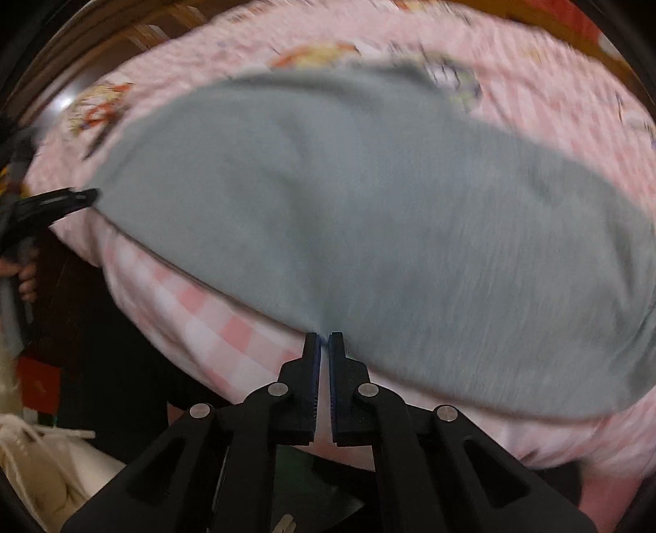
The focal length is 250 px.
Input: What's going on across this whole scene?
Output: A large piece of grey fabric is spread over a pink and white checked cloth with some printed pictures on it. A black gripper comes in from the bottom with its fingertips at the fabric's edge, and another dark gripper touches the fabric at the left, near someone's fingers. Part of a pale shoe with laces shows in the lower left corner.
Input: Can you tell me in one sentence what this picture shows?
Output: A black two-fingered gripper reaches toward a piece of grey fabric lying on a pink and white checked cloth, with another dark gripper at the left.
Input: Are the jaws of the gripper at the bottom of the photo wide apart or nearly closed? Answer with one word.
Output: Closed
Input: Could you estimate how far the point near <369, 213> is from the camera (millimeters)? Number only.
Output: 126
Input: Can you tell how far the spot at <190, 177> is from the camera (millimeters)? Number only.
Output: 159
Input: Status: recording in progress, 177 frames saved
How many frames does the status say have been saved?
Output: 177 frames
Input: Compute the norm of the vector from the point near <369, 213> to the spot at <261, 176>. (in millimeters) Number only.
Output: 71
Input: How far from the camera would you say the spot at <261, 176> is (millimeters)? Number only.
Output: 144
